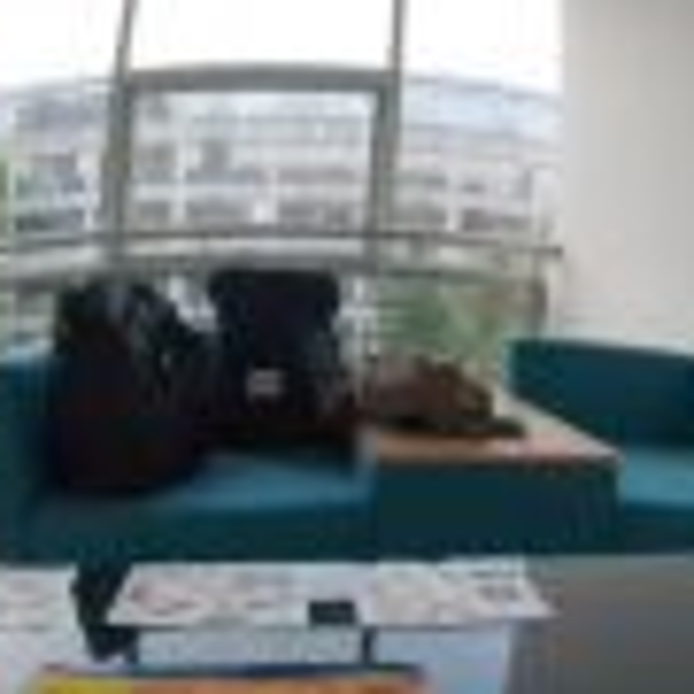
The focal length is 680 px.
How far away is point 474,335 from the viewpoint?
10.557 ft

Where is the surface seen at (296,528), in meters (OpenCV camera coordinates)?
(-0.086, 0.300, 1.101)

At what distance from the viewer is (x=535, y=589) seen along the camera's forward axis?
0.719 metres

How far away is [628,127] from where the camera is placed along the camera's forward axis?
94.33 inches

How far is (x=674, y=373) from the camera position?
180.8cm

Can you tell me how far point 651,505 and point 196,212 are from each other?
2.529 metres

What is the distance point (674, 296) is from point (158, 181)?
2.298m

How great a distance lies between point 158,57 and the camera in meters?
3.009

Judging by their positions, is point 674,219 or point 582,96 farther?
point 582,96

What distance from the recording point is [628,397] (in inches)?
70.41

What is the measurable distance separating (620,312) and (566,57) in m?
1.391

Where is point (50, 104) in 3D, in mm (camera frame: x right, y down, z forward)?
(-1450, -1315, 2989)

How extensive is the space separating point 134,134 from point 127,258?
0.626 meters

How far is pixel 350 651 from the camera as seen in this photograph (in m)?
0.581

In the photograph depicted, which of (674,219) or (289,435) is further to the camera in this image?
(674,219)

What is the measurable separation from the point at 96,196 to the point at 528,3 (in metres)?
2.326

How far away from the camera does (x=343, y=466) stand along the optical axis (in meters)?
1.334

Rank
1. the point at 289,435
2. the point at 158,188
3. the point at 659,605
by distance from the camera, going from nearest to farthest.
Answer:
1. the point at 659,605
2. the point at 289,435
3. the point at 158,188

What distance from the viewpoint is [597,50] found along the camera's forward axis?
262.0 centimetres

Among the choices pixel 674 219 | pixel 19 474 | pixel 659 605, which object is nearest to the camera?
pixel 659 605

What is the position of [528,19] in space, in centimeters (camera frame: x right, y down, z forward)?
(87.1, -176.8, 310.3)

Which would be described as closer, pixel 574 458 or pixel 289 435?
pixel 574 458

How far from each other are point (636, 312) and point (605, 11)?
138.7 centimetres
